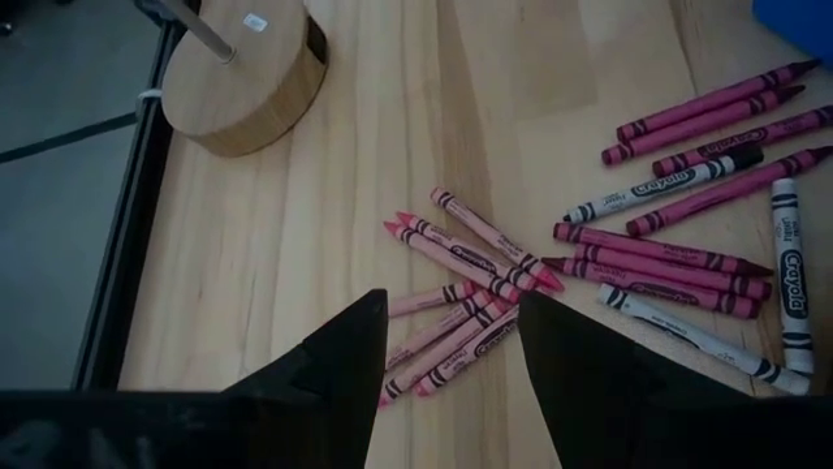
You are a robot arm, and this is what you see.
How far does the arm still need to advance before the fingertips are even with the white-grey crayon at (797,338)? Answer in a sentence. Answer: Counting only the direction the gripper points, the white-grey crayon at (797,338) is ahead of the jaw tips by 4.8cm.
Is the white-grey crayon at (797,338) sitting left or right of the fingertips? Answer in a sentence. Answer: In this image, the white-grey crayon at (797,338) sits on the gripper's right.
